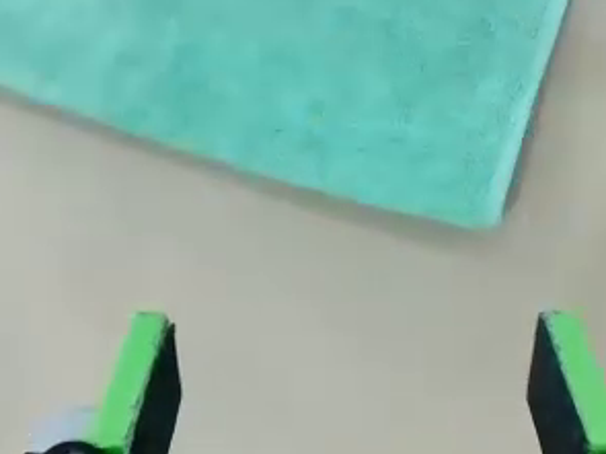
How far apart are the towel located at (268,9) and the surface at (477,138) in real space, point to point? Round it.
Close to 5 inches.
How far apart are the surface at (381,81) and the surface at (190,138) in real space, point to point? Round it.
Close to 4 inches.
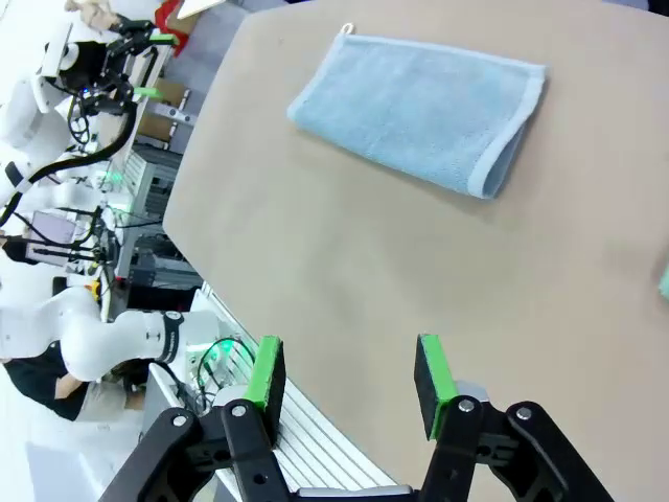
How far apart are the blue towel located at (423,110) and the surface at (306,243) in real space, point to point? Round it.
Close to 9 inches.
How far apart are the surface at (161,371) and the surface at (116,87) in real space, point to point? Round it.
Close to 35 inches.
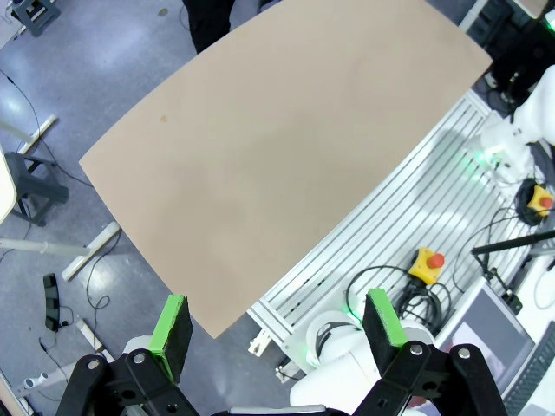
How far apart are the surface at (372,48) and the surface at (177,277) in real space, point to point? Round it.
Close to 32 inches.
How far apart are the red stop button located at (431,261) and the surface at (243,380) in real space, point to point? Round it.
Close to 47 inches.
